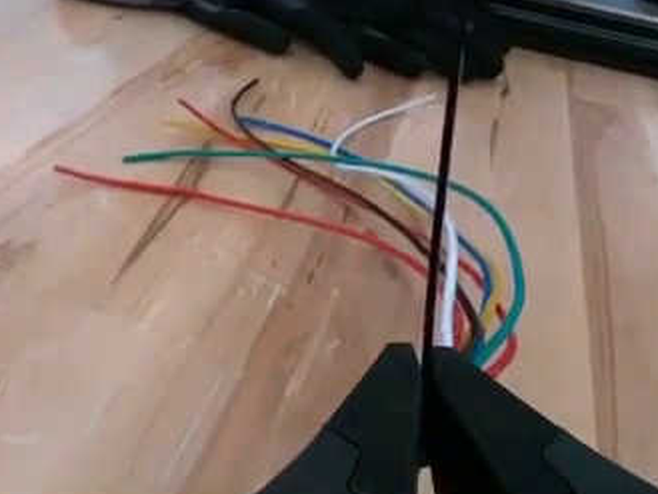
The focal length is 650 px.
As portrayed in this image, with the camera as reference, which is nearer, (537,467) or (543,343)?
(537,467)

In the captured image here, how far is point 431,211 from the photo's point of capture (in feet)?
0.890

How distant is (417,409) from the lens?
0.080 metres

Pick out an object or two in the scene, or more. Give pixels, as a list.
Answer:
- thin dark ziptie (445, 141)

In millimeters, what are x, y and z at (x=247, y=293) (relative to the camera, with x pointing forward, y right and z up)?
(216, -27, -15)

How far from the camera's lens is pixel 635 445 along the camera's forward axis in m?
0.181

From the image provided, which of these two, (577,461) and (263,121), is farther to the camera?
(263,121)

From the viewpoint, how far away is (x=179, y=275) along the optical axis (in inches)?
8.62

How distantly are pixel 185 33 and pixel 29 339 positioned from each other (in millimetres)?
262

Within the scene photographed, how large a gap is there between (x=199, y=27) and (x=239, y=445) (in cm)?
31.4

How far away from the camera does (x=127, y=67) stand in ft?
1.146

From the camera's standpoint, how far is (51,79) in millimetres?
326

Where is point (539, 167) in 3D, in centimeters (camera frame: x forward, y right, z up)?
(31.7, 10.5, 4.0)

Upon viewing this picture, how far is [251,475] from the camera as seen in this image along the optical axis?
161 millimetres

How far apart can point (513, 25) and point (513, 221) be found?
9.66 inches

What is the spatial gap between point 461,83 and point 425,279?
0.198 metres

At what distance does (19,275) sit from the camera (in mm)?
210

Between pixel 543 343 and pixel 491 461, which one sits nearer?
pixel 491 461
